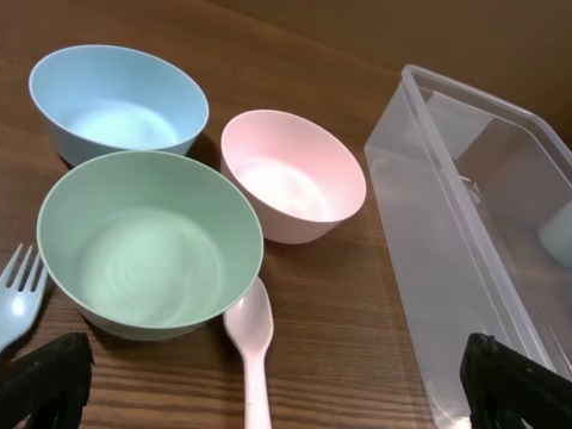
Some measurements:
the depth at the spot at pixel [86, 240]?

The spot at pixel [86, 240] lies at roughly 234 mm from the camera.

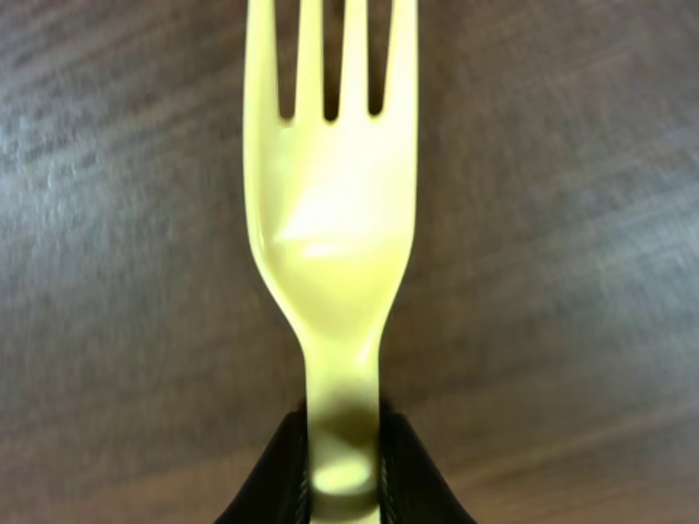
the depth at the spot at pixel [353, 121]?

The spot at pixel [353, 121] lies at roughly 70 mm from the camera.

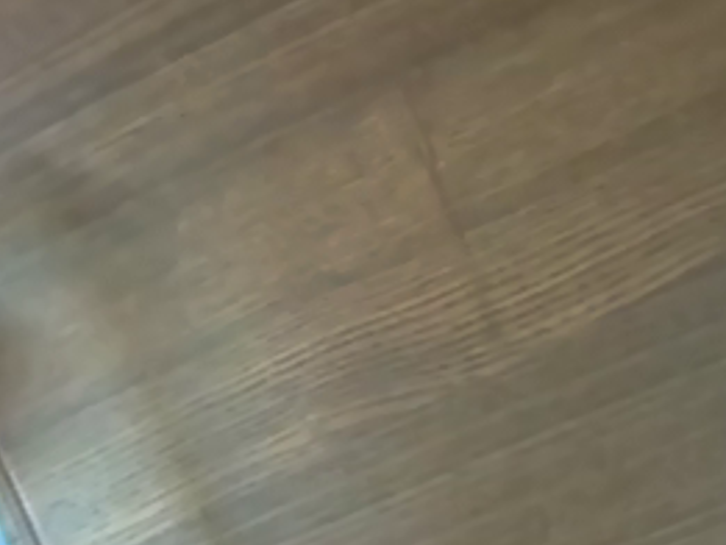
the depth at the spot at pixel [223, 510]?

The spot at pixel [223, 510] lies at roughly 317 mm from the camera.

